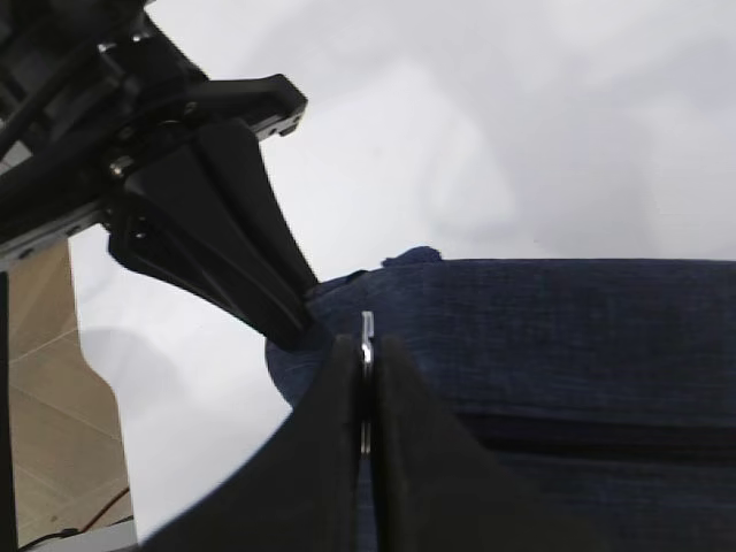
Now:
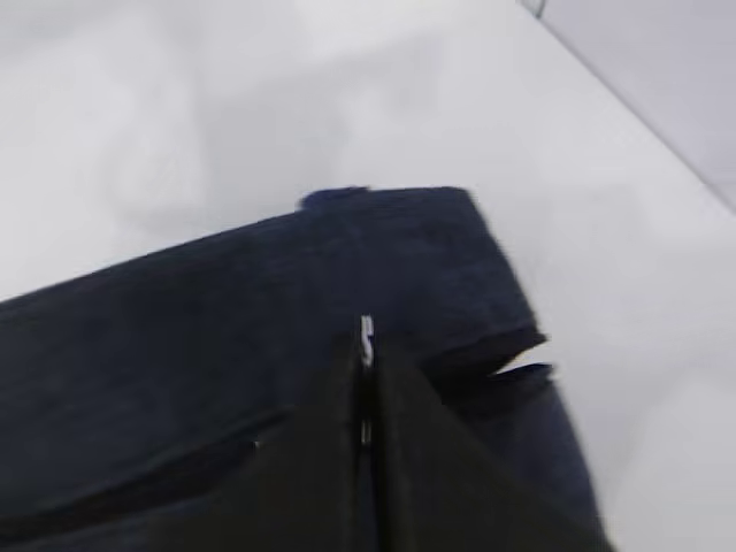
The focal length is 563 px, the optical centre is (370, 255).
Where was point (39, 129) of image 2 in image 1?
[338, 172]
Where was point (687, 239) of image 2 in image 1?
out of view
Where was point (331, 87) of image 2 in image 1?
[592, 135]
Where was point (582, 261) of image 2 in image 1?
out of view
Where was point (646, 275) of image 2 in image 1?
out of view
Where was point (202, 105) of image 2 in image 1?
[470, 152]
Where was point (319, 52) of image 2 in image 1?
[579, 102]
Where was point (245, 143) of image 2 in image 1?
[508, 186]
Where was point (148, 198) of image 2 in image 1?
[423, 232]
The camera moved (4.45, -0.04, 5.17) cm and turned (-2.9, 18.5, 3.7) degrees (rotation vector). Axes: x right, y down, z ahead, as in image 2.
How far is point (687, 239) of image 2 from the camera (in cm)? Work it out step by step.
In image 1: out of view, so can't triangulate
Depth by eye ≈ 35.7 cm
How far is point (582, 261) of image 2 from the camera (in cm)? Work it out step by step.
In image 1: out of view, so can't triangulate
Depth by eye ≈ 35.1 cm
